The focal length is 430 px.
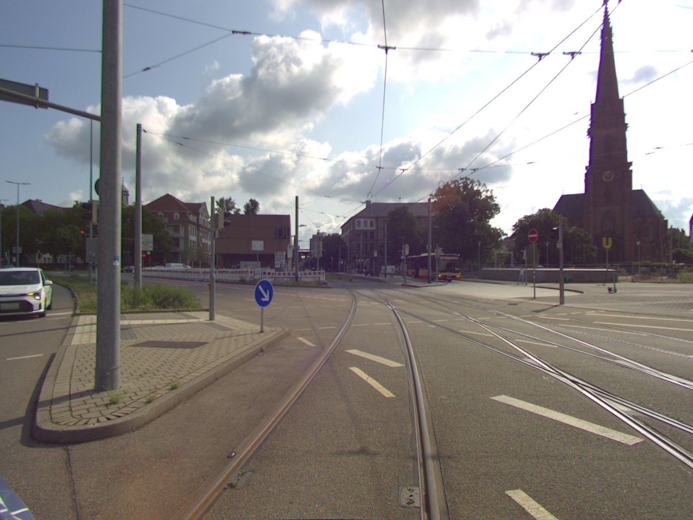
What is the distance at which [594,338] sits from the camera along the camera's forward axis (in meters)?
9.57

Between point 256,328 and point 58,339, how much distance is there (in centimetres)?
405

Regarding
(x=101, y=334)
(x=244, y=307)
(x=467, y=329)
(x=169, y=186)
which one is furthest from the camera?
(x=244, y=307)

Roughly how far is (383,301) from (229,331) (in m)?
11.1

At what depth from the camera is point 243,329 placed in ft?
33.5

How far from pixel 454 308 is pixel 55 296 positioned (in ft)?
43.6

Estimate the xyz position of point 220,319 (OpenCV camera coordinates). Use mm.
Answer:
(-3604, 1659, 12213)

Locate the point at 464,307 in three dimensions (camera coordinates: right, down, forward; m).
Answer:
(4.70, 1.84, 17.58)

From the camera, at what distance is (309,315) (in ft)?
45.4

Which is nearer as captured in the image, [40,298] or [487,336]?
[487,336]

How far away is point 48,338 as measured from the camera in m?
8.53

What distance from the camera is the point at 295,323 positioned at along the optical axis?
11.9 metres

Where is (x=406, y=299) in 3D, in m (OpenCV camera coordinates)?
(2.91, 1.89, 21.43)

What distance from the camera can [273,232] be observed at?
169ft

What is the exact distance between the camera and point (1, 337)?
8.69 m

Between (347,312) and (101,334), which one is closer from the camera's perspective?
(101,334)

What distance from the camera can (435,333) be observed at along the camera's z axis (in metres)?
9.93

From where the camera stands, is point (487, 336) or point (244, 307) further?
point (244, 307)

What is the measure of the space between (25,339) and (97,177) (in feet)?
81.5

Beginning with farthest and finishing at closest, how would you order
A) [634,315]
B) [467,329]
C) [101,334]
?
1. [634,315]
2. [467,329]
3. [101,334]

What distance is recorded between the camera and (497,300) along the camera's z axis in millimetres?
20975

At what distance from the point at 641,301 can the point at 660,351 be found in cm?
1542

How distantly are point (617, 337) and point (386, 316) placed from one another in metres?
6.07
